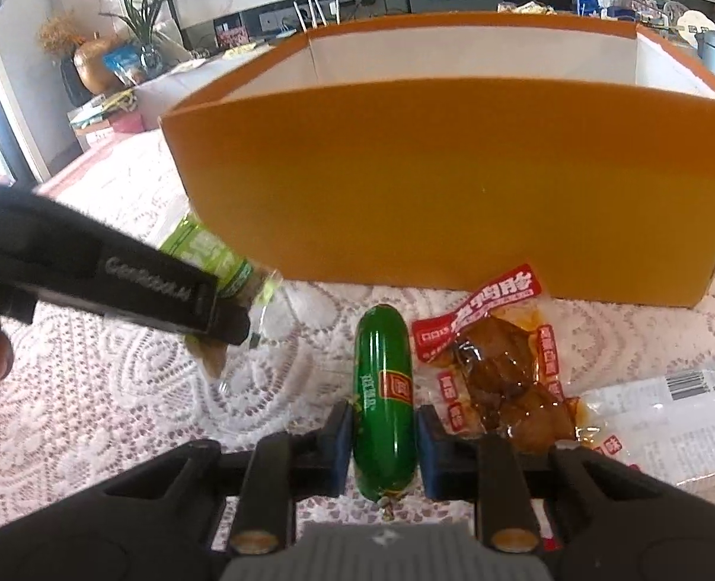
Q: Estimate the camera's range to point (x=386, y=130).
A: 0.179 meters.
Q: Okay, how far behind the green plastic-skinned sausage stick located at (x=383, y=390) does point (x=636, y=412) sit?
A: 0.020 meters.
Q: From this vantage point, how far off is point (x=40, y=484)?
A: 0.185 meters.
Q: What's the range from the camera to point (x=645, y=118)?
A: 0.137 meters.
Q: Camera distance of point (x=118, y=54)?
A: 1.772 meters.
